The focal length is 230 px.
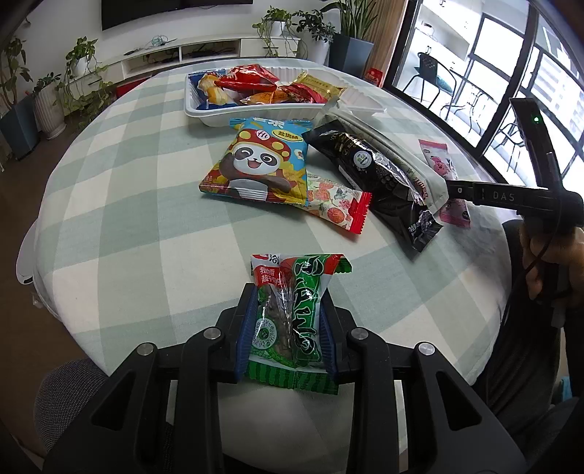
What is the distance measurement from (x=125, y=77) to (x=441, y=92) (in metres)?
3.333

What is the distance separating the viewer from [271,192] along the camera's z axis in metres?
0.161

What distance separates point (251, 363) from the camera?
9.0cm

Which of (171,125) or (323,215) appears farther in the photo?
(171,125)

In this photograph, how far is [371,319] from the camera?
12.4 centimetres

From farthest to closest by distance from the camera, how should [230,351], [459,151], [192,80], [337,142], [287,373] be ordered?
[459,151] → [192,80] → [337,142] → [287,373] → [230,351]

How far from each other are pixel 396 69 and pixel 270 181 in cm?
302.3

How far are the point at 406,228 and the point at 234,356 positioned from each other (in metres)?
0.151

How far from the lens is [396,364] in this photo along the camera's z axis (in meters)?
0.061

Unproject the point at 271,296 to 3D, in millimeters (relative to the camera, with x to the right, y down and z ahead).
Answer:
(-7, 31, 108)

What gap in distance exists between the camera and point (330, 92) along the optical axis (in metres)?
0.279

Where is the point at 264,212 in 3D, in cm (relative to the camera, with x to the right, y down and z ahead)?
(-1.5, -1.6, 16.5)

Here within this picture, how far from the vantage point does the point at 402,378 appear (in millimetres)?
61

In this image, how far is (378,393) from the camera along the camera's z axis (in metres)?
0.046

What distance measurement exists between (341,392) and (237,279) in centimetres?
8.9

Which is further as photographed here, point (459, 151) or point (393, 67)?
point (393, 67)

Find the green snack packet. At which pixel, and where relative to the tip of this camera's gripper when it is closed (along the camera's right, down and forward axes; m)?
[292,314], offset (0.004, 0.002, -0.033)

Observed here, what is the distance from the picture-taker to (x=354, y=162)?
0.179 metres
